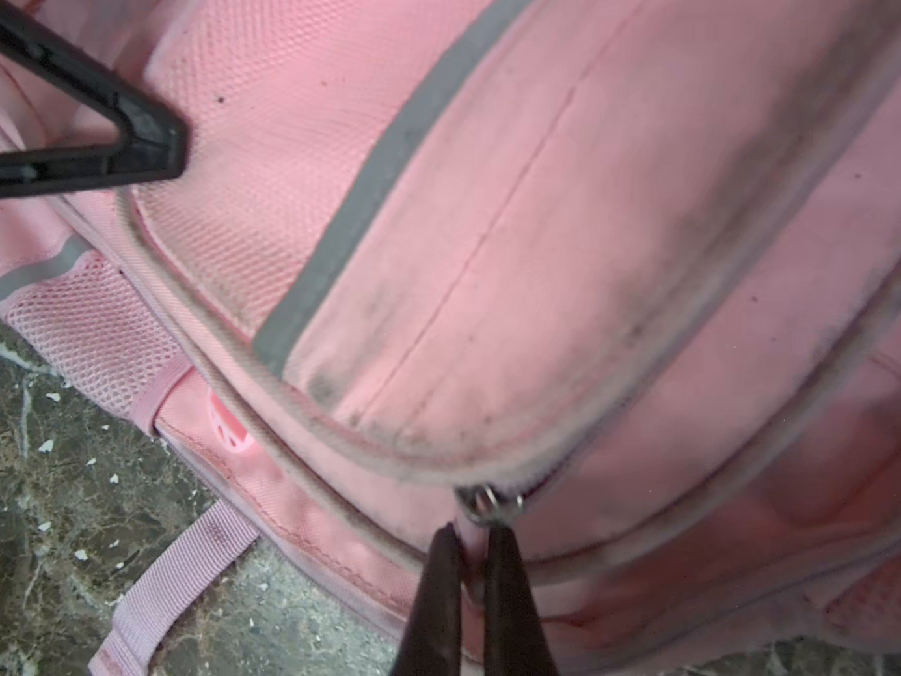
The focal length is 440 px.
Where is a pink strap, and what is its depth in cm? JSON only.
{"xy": [221, 534], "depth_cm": 19.6}
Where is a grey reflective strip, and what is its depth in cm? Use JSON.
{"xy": [60, 262], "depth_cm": 16.9}
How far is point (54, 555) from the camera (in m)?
0.209
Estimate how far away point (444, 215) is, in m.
0.084
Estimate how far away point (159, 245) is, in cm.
11.3
